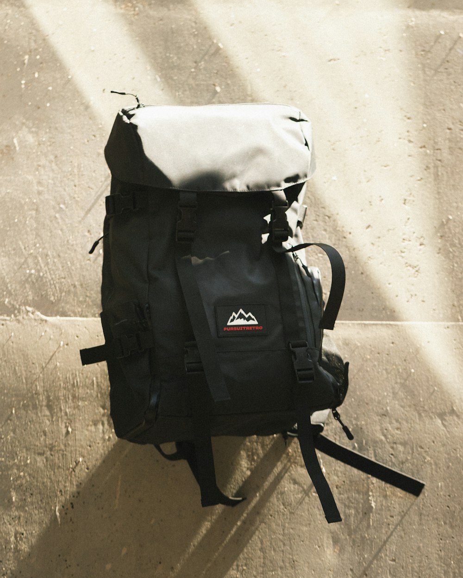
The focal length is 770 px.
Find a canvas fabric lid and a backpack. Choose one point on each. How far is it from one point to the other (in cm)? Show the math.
Canvas fabric lid: pixel (212, 147), depth: about 111.9 cm
Backpack: pixel (219, 288), depth: about 111.5 cm
Gap in the image plane: about 20.8 cm
Depth gap = 111.9 - 111.5 = 0.4 cm
Straight-line distance = sqrt(gap in the image plane^2 + depth gap^2) = sqrt(20.8^2 + 0.4^2) = 20.8 cm
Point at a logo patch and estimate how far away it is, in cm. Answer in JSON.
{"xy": [241, 320], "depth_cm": 110.7}
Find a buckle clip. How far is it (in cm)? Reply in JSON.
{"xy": [186, 218], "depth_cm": 110.6}
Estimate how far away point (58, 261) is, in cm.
140.5
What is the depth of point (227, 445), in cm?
134.2
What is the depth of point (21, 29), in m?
1.499
